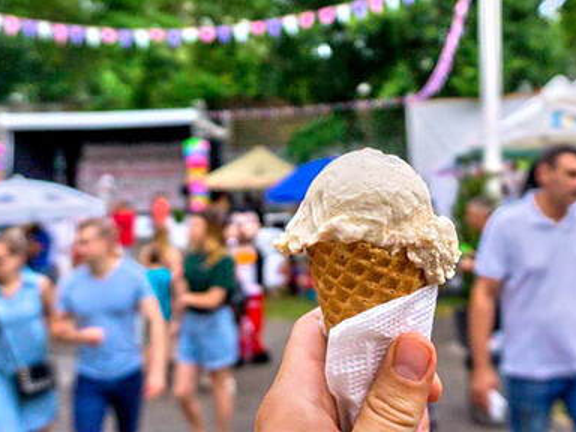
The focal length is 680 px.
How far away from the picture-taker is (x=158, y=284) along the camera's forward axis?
5567 mm

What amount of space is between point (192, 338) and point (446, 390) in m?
2.63

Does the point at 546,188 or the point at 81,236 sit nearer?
the point at 546,188

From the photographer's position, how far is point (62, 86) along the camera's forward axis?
21660 millimetres

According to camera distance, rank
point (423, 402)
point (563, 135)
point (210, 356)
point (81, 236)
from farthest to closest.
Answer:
point (563, 135) > point (210, 356) > point (81, 236) > point (423, 402)

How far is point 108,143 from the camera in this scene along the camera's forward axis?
45.0 ft

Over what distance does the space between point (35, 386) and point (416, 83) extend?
11.0 meters

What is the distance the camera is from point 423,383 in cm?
113

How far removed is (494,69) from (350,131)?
5426 mm

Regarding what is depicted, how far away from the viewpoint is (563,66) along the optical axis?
610 inches

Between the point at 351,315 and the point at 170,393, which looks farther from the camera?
the point at 170,393

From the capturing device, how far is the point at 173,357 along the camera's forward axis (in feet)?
24.1

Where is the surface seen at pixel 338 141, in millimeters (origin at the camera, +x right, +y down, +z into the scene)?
(1021, -1496, 13565)

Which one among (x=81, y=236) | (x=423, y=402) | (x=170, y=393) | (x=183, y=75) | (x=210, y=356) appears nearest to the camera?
(x=423, y=402)

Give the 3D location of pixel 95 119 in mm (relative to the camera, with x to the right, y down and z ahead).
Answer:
(-3536, -1796, 12842)

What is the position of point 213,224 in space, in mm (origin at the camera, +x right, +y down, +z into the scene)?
(-552, 60, 5183)

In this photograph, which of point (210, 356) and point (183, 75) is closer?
point (210, 356)

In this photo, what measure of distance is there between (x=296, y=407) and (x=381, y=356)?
6.7 inches

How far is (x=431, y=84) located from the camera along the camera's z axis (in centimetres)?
1266

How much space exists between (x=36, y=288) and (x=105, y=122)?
9.12 metres

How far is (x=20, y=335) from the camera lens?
3.93 m

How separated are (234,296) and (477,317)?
221 centimetres

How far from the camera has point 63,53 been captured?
21865 millimetres
